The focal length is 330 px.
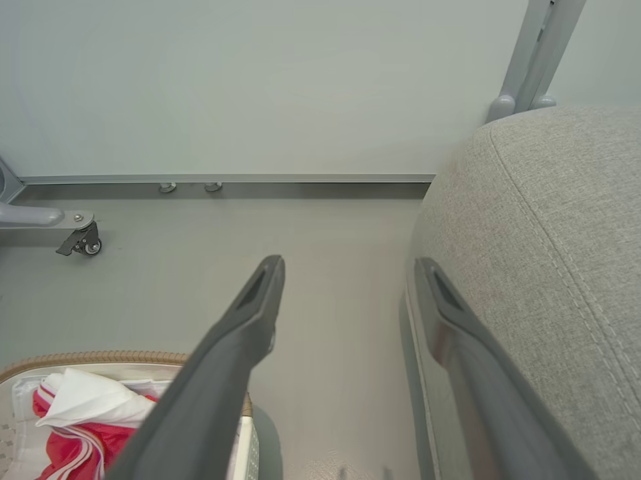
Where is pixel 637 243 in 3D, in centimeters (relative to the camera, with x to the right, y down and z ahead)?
(17.2, 0.2, 16.5)

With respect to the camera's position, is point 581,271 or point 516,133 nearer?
point 581,271

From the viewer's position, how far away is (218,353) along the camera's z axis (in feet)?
0.248

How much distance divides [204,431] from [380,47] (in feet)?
1.781

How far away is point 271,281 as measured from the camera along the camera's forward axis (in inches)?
3.88

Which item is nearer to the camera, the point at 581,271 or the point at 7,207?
the point at 581,271

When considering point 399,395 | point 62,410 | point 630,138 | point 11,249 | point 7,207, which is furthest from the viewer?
point 11,249

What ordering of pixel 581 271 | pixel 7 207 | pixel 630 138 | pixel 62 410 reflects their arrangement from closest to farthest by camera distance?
pixel 581 271
pixel 630 138
pixel 62 410
pixel 7 207

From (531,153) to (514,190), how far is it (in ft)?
0.124

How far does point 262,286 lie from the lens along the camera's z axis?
0.317 feet

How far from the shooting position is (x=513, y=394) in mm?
60

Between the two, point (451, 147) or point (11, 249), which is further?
point (11, 249)

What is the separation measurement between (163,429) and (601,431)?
17.9 centimetres

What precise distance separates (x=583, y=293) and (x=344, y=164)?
1.689ft

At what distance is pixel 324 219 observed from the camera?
26.80 inches

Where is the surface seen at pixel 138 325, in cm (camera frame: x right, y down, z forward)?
(-29.3, 13.8, 53.9)

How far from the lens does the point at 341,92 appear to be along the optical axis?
536mm

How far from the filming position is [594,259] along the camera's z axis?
17.1cm

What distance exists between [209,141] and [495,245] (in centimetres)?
54.6

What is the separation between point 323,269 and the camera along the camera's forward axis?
593 millimetres

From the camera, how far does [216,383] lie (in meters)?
0.070

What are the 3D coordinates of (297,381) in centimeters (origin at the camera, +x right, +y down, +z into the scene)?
(-3.2, 20.0, 46.3)

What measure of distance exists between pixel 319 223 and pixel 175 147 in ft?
1.018
